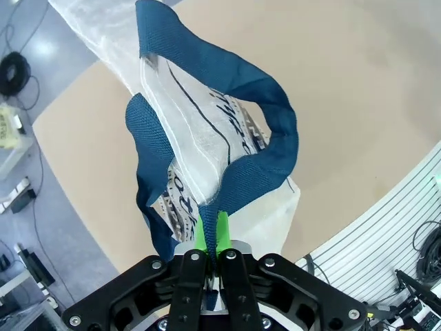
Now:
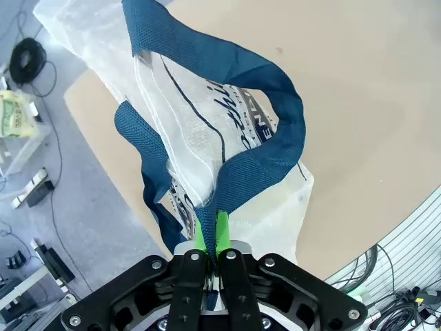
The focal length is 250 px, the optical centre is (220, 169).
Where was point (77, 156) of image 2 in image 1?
hidden
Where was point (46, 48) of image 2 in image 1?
[30, 63]
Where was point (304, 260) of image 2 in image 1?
hidden
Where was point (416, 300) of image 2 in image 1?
[367, 315]
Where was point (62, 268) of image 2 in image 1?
[43, 272]
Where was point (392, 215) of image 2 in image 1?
[310, 237]
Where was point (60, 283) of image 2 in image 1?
[42, 286]
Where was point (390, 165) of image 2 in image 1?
[305, 192]
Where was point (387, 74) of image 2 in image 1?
[304, 107]
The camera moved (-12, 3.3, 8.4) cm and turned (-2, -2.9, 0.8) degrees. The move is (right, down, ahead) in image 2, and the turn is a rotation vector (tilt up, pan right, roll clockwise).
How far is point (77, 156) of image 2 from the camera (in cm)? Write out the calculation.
In image 1: hidden, so can't triangulate
Depth by eye ≈ 137.6 cm
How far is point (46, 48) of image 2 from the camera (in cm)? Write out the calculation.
In image 1: (30, 63)
Lens distortion: too large to triangulate
Depth by eye ≈ 123.9 cm
